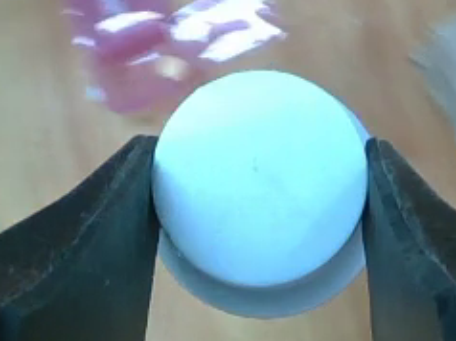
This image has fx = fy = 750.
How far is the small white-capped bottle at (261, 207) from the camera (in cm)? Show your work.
Real size ~ 4.4 cm
Edge pixels: (261, 71), (261, 317)
Size in pixels = 317 - 71 = 246 px
Distance from the camera = focal length * real size / size in pixels = 750 * 4.4 / 246 = 13.4 cm
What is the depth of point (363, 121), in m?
0.33
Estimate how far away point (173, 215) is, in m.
0.13
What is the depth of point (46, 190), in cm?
32.1
